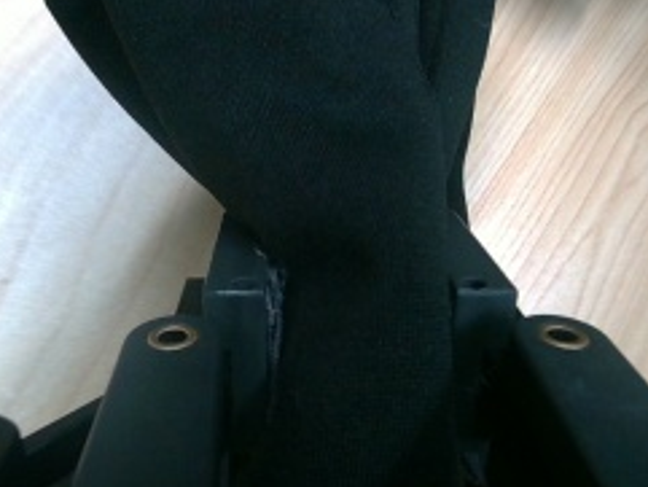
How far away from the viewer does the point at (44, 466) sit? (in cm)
6.5
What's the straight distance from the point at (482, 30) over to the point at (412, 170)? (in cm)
4.4
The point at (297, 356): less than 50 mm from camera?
nope
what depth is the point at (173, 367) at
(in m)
0.069
